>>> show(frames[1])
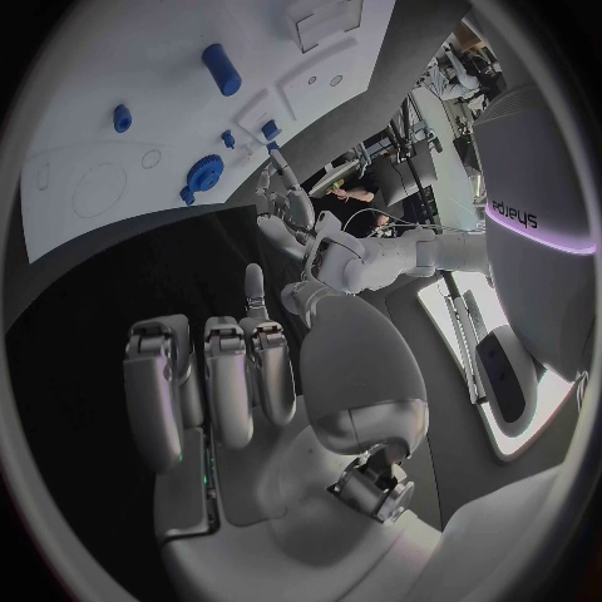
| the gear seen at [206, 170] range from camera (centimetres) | 19.4 |
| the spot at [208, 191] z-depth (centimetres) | 27.1 |
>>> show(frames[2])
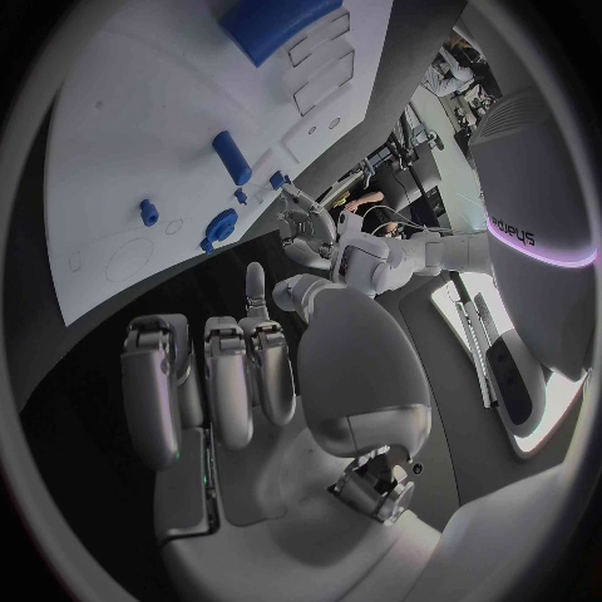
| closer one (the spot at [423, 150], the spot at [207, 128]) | spot at [207, 128] |
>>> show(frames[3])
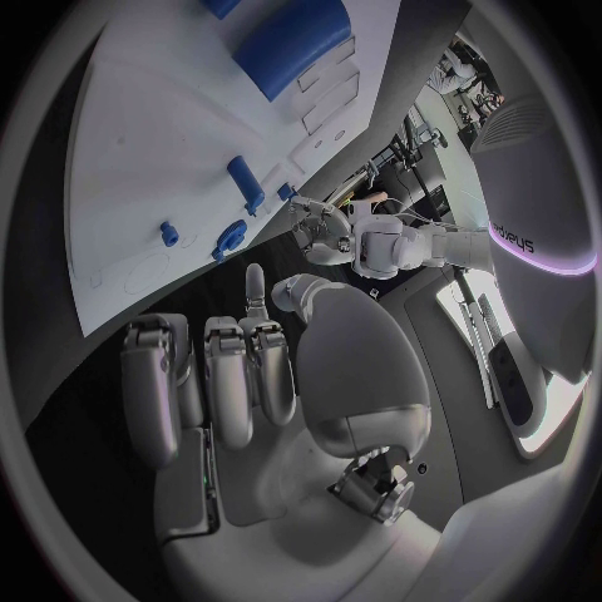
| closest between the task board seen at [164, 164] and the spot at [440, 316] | task board seen at [164, 164] |
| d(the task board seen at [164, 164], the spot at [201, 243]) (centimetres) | 16.1 |
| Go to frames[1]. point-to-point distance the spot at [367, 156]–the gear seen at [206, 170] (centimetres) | 144.4 |
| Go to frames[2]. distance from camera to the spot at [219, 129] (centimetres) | 9.5 |
